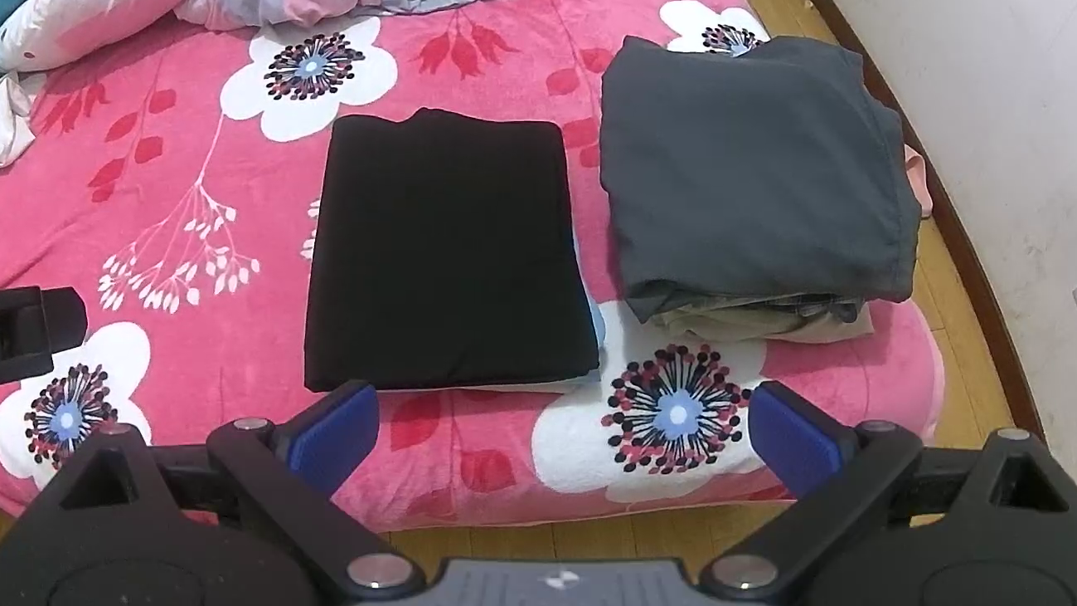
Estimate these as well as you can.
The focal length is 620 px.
The estimated distance from the pink flowered blanket at (166, 189) to the dark grey garment at (755, 174) is 25 inches.
Edge to edge, the black garment at (442, 268) spans 9 inches.
The camera sees the black garment at (442, 268) at a depth of 20 inches.
